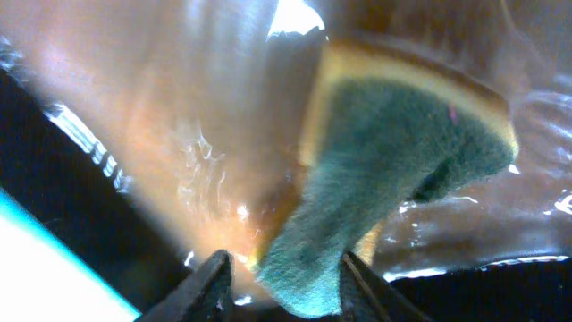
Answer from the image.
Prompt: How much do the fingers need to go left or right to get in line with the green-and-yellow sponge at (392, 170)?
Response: right 3.2 cm

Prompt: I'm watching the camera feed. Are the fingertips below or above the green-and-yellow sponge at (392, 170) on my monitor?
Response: below

